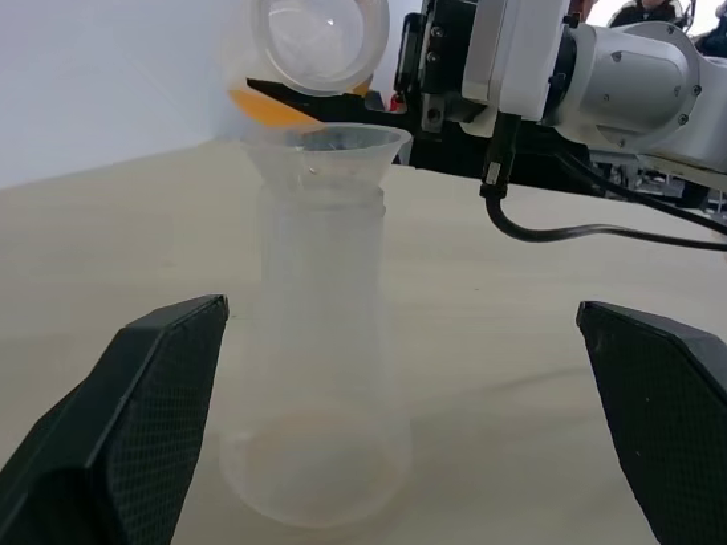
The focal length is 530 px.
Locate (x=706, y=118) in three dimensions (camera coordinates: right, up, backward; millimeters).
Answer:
(163, 73, -244)

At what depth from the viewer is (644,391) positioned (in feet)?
0.26

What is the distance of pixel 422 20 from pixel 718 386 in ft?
0.61

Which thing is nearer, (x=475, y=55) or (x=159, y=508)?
(x=159, y=508)

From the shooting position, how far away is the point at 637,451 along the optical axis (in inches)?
3.13

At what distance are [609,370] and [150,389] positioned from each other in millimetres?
74

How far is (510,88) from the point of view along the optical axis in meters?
0.19

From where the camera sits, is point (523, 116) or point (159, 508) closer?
point (159, 508)

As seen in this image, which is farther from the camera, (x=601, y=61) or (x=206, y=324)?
(x=601, y=61)

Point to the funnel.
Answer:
[327,157]

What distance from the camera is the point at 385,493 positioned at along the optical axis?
221mm

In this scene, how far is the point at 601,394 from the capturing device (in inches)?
3.71

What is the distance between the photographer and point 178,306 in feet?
0.30

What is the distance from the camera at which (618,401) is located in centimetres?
8.6

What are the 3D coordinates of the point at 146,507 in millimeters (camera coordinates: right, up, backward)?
(-27, -30, -65)

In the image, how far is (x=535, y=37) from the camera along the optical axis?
0.581 feet

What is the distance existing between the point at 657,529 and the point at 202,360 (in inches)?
2.93
